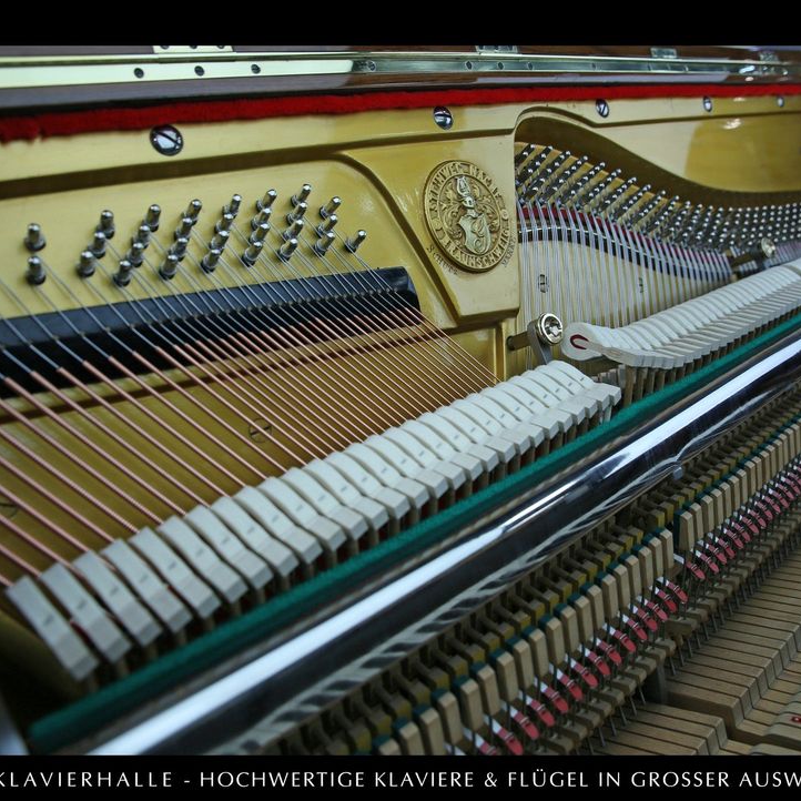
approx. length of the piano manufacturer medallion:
0.095 m
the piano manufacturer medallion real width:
0.064 m
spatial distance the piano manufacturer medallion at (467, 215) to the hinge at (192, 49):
0.259 m
